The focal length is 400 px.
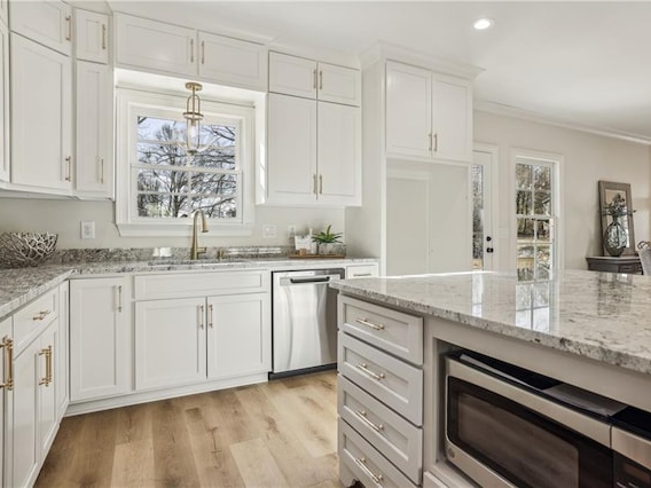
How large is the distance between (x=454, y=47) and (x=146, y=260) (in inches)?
115

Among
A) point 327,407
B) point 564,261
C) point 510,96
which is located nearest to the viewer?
point 327,407

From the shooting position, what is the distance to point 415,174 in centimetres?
381

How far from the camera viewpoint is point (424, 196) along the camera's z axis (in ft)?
12.6

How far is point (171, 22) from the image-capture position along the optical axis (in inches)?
111

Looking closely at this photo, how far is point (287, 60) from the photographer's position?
10.5ft

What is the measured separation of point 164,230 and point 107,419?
1.36 m

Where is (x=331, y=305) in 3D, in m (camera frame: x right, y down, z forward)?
(0.05, 0.48, 3.16)

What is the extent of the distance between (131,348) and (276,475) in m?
1.33

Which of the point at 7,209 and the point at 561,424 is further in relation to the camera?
the point at 7,209

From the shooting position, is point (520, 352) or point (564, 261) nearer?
point (520, 352)

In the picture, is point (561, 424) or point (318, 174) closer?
point (561, 424)

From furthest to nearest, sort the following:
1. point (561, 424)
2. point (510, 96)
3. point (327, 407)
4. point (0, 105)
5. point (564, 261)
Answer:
point (564, 261), point (510, 96), point (327, 407), point (0, 105), point (561, 424)

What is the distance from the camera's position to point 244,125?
3.47m

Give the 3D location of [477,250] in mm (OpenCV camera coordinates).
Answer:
(1766, 74, 4611)

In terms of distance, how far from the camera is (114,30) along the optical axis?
8.90 ft

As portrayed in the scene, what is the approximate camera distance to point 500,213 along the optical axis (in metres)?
4.65

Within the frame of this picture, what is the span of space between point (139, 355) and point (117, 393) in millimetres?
252

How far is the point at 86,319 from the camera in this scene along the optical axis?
2496mm

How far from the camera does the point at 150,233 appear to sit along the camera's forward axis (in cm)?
315

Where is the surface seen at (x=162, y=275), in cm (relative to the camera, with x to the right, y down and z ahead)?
(-106, 21, 268)

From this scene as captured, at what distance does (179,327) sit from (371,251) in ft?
5.25

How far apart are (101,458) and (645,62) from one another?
16.0 feet
